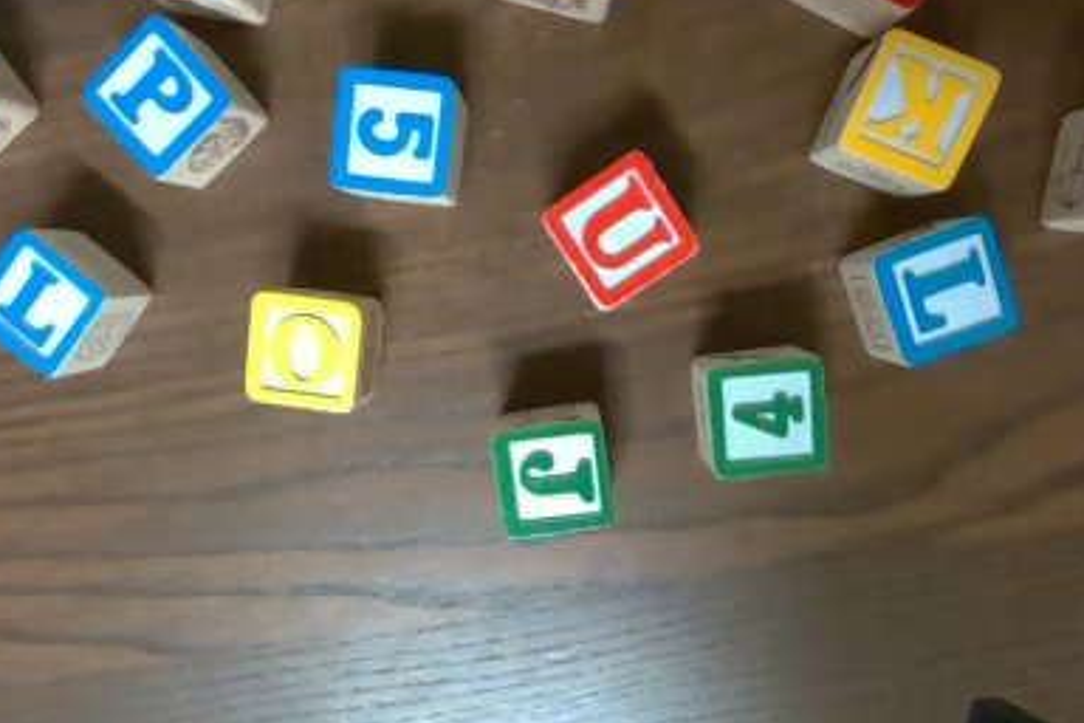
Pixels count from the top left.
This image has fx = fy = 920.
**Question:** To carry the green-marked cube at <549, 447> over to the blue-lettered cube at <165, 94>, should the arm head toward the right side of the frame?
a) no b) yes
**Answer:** a) no

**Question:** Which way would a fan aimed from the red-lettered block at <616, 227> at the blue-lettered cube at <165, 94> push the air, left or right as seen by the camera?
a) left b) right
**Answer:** a) left

